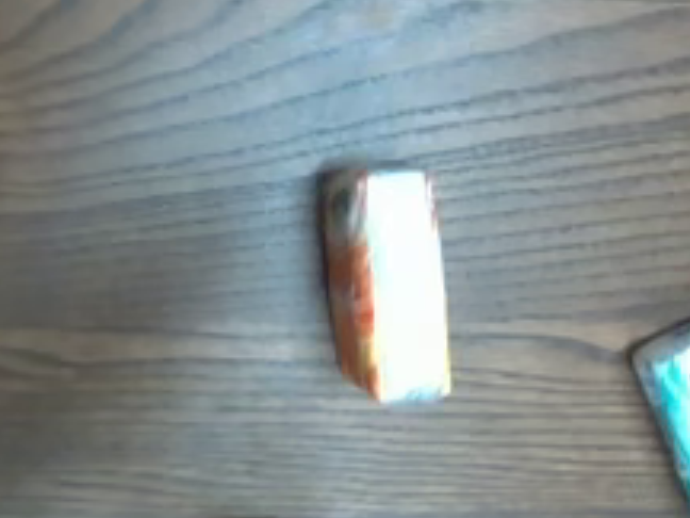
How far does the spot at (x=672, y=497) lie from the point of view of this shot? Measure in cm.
around 41.6 cm
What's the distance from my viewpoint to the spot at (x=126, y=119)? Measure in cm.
around 36.1 cm
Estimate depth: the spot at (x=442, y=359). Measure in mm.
around 336 mm
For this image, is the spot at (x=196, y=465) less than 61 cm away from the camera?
yes
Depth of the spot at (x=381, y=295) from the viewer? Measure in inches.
around 13.0 in
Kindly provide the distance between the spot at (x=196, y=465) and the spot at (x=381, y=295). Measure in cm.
around 10.3 cm
